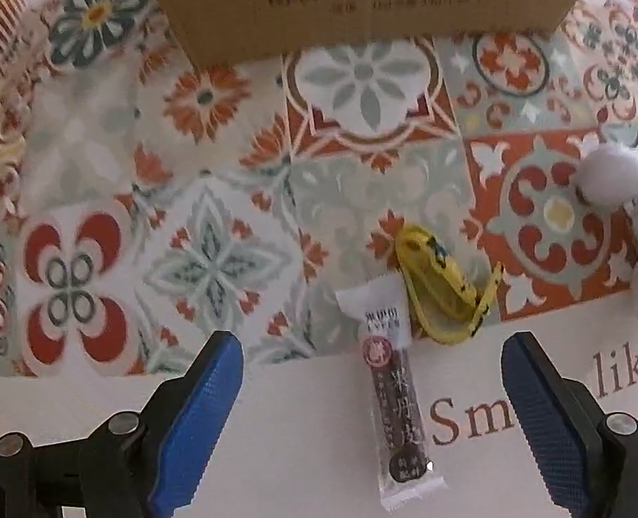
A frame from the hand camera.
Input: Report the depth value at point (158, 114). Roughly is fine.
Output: ~23 cm.
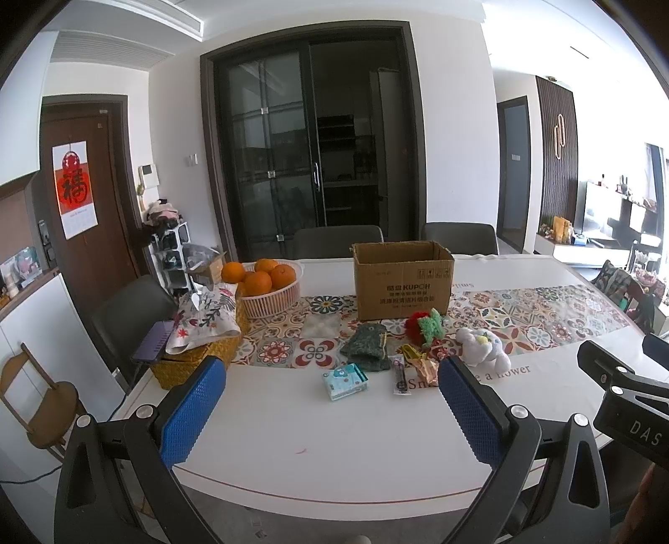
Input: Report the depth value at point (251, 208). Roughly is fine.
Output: ~189 cm.
